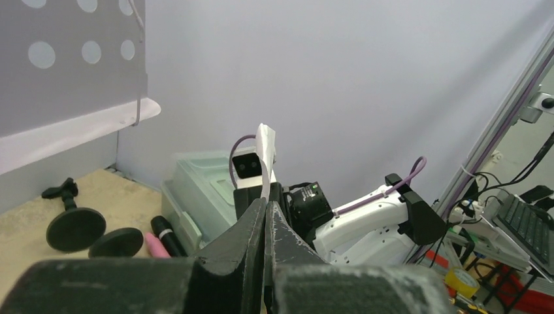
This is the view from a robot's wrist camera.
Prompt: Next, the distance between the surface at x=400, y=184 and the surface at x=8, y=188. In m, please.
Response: Approximately 0.891 m

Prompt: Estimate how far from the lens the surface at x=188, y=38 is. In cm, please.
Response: Approximately 79.0 cm

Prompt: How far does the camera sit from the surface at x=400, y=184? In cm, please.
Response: Approximately 52.3 cm

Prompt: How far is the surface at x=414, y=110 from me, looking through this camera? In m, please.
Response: Approximately 0.713 m

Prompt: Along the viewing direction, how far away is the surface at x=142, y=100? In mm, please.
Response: Approximately 318 mm

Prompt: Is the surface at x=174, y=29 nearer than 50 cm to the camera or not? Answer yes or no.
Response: No

